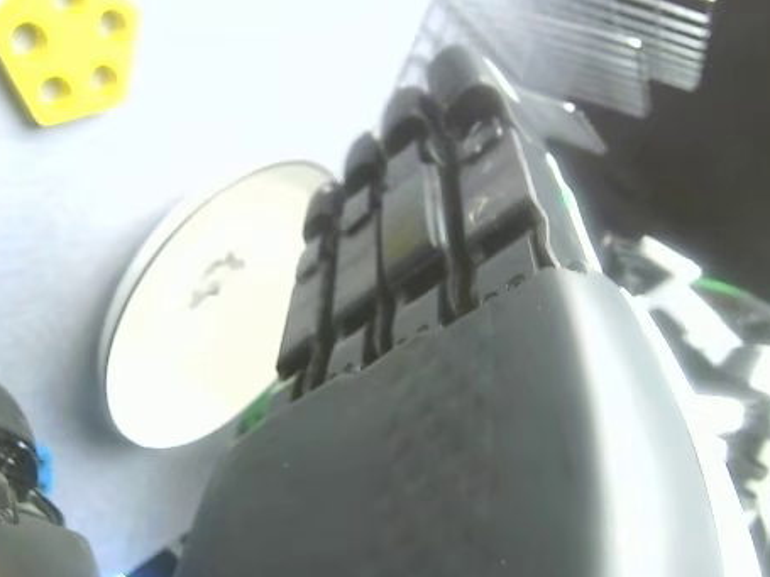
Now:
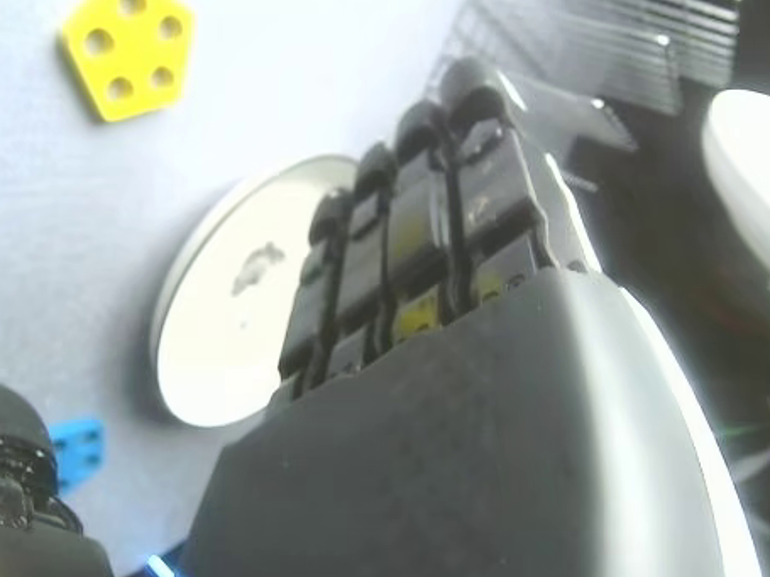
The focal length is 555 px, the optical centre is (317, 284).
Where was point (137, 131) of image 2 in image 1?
[77, 135]
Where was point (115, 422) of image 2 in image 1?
[64, 445]
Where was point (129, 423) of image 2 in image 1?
[80, 446]
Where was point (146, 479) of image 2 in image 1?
[101, 504]
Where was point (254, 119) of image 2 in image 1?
[210, 122]
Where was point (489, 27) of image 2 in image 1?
[458, 27]
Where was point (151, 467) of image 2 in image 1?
[106, 491]
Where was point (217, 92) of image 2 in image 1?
[167, 93]
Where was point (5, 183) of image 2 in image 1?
out of view
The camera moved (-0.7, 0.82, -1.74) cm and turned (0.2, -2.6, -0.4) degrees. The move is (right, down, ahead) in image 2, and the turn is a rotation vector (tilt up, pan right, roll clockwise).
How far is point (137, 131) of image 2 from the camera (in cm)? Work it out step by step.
Same point in image 1: (77, 135)
Lens distortion: small
With the camera's turn undone = (77, 135) rotated by (-0.2, 2.6, 0.4) degrees = (108, 138)
Parallax in x = 108 - 137 = -29 px
Pixels from centre = 108 - 317 = -209 px
Depth = (focal length * move right - pixels from centre * move ahead) / parallax = (555 * (-0.7) - (-209) * (-1.74)) / (-29) = (-388.5 - 363.66) / (-29) = -752.16 / (-29) = 25.9 cm
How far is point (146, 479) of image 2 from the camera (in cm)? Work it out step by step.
Same point in image 1: (101, 504)
Lens distortion: small
With the camera's turn undone = (101, 504) rotated by (-0.2, 2.6, 0.4) degrees = (128, 501)
Parallax in y = 501 - 479 = 22 px
Pixels from centre = 501 - 284 = 217 px
Depth = (focal length * move down - pixels from centre * move ahead) / parallax = (555 * 0.82 - 217 * (-1.74)) / 22 = (455.1 - (-377.58)) / 22 = 832.68 / 22 = 37.8 cm
